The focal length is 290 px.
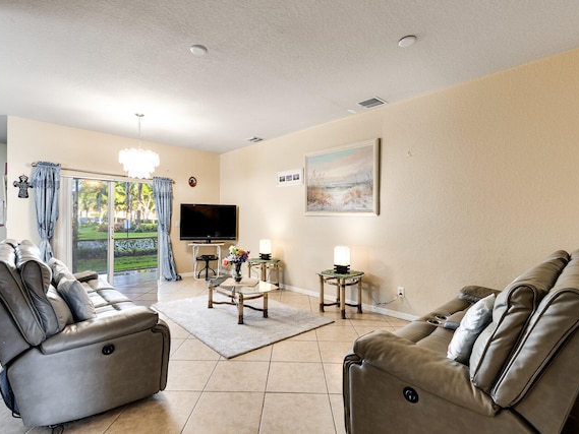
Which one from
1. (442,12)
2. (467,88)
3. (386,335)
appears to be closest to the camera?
(386,335)

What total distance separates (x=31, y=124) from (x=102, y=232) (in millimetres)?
1987

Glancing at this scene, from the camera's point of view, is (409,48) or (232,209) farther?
(232,209)

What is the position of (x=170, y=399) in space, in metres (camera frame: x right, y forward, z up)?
(-0.85, 2.03, -1.31)

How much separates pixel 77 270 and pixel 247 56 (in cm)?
477

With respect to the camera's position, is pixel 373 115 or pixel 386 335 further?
pixel 373 115

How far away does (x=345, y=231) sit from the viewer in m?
4.29

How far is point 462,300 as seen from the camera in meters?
2.76

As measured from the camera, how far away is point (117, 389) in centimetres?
184

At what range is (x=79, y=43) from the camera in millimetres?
2390

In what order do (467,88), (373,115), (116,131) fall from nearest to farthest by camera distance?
(467,88) < (373,115) < (116,131)

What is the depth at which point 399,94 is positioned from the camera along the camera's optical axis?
3.43 meters

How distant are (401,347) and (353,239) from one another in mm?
2781

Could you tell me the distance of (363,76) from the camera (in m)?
3.01

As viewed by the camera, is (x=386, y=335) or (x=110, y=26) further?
(x=110, y=26)

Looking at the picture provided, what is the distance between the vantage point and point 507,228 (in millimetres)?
2920

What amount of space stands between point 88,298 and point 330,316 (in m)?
2.74

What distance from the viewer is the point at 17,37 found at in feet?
7.54

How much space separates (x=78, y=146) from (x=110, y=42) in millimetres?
3207

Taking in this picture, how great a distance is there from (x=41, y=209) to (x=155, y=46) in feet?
11.8

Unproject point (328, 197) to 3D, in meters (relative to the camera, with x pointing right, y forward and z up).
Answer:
(0.59, 4.46, 0.30)

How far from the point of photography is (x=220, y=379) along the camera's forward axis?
2299 mm

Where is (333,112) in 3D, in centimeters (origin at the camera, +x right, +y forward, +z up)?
(61, 405, 146)
